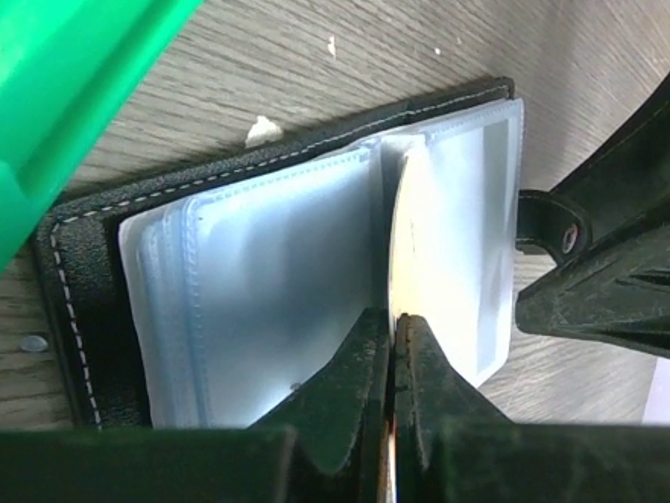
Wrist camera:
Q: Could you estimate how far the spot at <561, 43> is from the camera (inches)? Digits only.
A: 9.5
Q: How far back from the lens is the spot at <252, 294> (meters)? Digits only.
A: 0.135
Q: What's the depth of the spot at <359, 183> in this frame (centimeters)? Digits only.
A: 15.3
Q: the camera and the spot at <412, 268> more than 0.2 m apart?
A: no
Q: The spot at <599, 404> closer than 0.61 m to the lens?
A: yes
